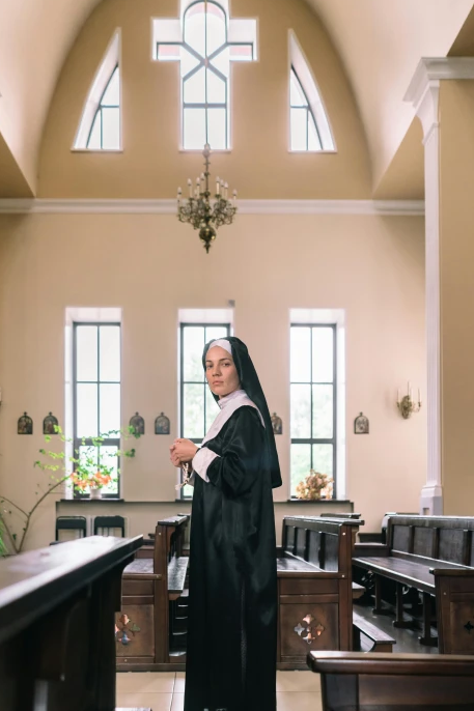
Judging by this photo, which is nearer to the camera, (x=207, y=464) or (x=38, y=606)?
(x=38, y=606)

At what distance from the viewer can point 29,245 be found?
477 inches

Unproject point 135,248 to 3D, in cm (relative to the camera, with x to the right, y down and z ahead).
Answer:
(-138, -146, 1215)

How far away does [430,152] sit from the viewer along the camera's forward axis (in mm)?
8811

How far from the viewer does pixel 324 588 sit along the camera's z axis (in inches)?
237

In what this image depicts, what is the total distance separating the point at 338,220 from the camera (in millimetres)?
12305

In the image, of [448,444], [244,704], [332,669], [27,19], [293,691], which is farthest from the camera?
[27,19]

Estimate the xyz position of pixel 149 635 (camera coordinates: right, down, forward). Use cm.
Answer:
(-58, 187, 598)

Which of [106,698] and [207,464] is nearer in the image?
[106,698]

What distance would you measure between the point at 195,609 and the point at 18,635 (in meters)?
2.58

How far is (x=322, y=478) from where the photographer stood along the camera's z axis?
1212 centimetres

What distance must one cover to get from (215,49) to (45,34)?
2681 millimetres

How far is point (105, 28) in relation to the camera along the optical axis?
40.9 feet

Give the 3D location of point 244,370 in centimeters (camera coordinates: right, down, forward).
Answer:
(4, 8, 449)

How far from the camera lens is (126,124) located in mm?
12338

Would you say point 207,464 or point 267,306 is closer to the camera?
point 207,464

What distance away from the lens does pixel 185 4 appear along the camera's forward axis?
12649mm

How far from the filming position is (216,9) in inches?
506

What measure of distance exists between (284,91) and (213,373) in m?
8.84

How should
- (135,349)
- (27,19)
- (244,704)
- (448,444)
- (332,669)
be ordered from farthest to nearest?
(135,349) > (27,19) > (448,444) > (244,704) > (332,669)

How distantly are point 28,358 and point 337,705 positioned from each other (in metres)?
10.2

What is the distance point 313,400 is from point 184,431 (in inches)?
74.1

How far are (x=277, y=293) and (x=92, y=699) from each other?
9.74 m
